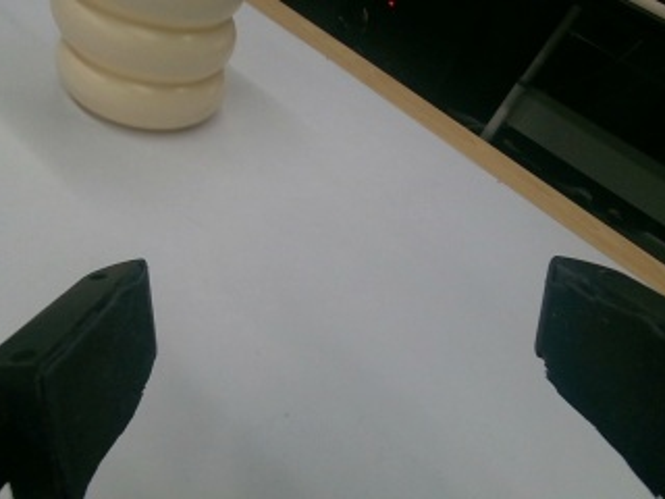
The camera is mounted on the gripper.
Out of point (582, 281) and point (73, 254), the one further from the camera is point (73, 254).
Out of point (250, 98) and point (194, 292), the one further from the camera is point (250, 98).
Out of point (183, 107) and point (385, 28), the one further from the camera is point (385, 28).
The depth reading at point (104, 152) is 25 cm.
